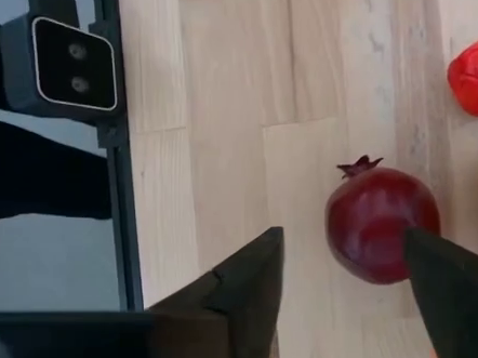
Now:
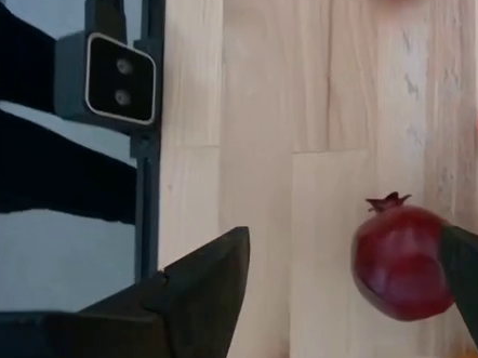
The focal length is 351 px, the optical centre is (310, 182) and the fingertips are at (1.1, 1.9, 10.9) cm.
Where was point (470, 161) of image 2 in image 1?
[442, 118]
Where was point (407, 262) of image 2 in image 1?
[380, 224]
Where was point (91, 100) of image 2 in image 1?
[44, 89]
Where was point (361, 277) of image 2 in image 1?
[336, 245]
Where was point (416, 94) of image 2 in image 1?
[382, 53]
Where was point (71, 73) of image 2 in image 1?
[19, 61]
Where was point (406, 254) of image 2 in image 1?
[378, 216]
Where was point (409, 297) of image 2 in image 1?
[384, 261]
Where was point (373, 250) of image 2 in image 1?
[345, 216]
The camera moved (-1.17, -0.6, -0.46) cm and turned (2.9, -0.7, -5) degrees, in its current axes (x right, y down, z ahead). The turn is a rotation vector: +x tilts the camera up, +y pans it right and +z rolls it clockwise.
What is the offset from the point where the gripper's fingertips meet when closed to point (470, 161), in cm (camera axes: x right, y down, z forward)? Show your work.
Same point in image 1: (442, 118)
Lens distortion: small
Corrected for the turn = (442, 118) rotated by (-2.9, 0.7, 5) degrees = (450, 148)
Shift in x = 450 - 470 = -20 px
Pixels from centre = 450 - 310 = 140 px
Depth = (focal length * move right - pixels from centre * move ahead) / shift = (351 * (-1.17) - 140 * (-0.46)) / (-20) = (-410.67 - (-64.4)) / (-20) = -346.27 / (-20) = 17.3 cm
Right of the camera = (x - centre x) * depth / focal length = (470 - 310) * 17.3 / 351 = 7.9 cm
Down from the camera = (y - centre y) * depth / focal length = (161 - 182) * 17.3 / 351 = -1.0 cm
From the fingertips = (right, down, depth) - fingertips = (7.9, -1.0, 17.3) - (1.1, 1.9, 10.9) = (6.8, -2.9, 6.4) cm
Would the fingertips close on that exact spot? no
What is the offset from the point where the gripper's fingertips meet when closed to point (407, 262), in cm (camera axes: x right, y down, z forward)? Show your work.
Same point in image 1: (380, 224)
Lens distortion: small
Corrected for the turn = (380, 224) rotated by (-2.9, 0.7, 5) degrees = (380, 248)
Shift in x = 380 - 407 = -27 px
Pixels from centre = 380 - 310 = 70 px
Depth = (focal length * move right - pixels from centre * move ahead) / shift = (351 * (-1.17) - 70 * (-0.46)) / (-27) = (-410.67 - (-32.2)) / (-27) = -378.47 / (-27) = 14.0 cm
Right of the camera = (x - centre x) * depth / focal length = (407 - 310) * 14.0 / 351 = 3.9 cm
Down from the camera = (y - centre y) * depth / focal length = (262 - 182) * 14.0 / 351 = 3.2 cm
From the fingertips = (right, down, depth) - fingertips = (3.9, 3.2, 14.0) - (1.1, 1.9, 10.9) = (2.8, 1.3, 3.1) cm
Would the fingertips close on that exact spot? no
